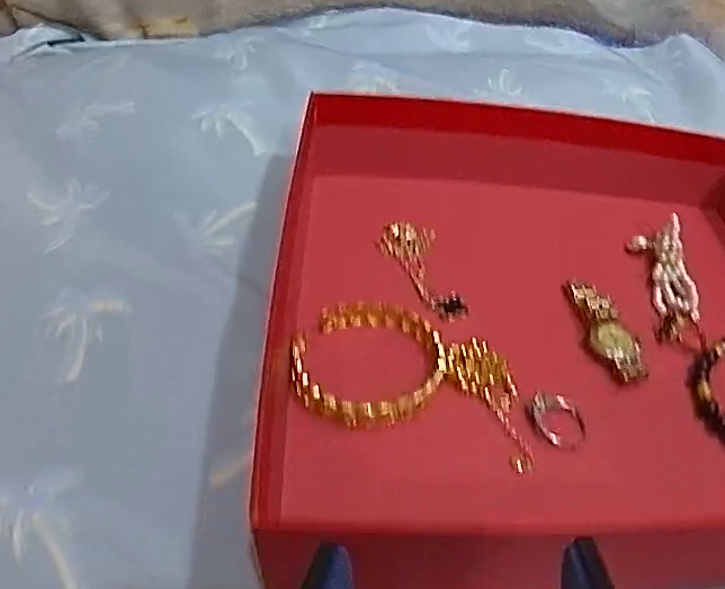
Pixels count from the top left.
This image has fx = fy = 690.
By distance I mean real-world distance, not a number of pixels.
The spot at (25, 212) and the spot at (431, 260): distance? Roughly is fine. Tell me briefly.
Answer:
Roughly 21 centimetres in a straight line.
dist the spot at (217, 268) to the spot at (320, 360)? Roughly is fine. Answer in a sentence.
Answer:
It's about 7 centimetres.
Give the depth of the spot at (431, 260) relative to the camera. Roughly is fine. Tell me briefly.
Answer:
Around 31 centimetres.
